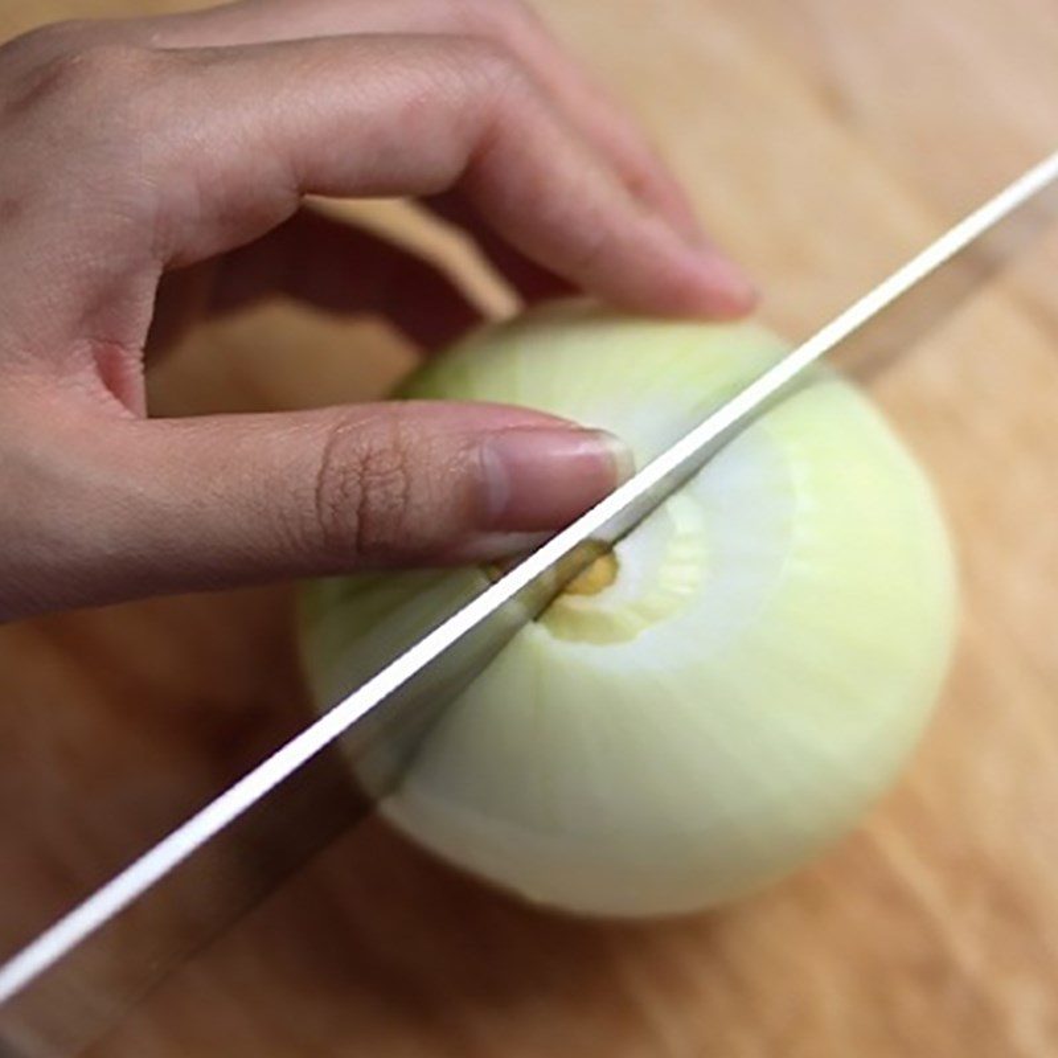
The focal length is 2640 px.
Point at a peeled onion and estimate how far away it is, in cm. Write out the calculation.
Pixel: (673, 635)
Opposite edges: (509, 889), (843, 381)
Apparent size = √((843 − 509)² + (889 − 381)²) = 608 px
Physical size ≈ 7.4 cm
Distance = focal length × physical size / apparent size = 2640 × 7.4 / 608 = 32.1 cm
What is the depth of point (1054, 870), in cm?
36.6
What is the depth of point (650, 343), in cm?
34.1
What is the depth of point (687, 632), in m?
0.31
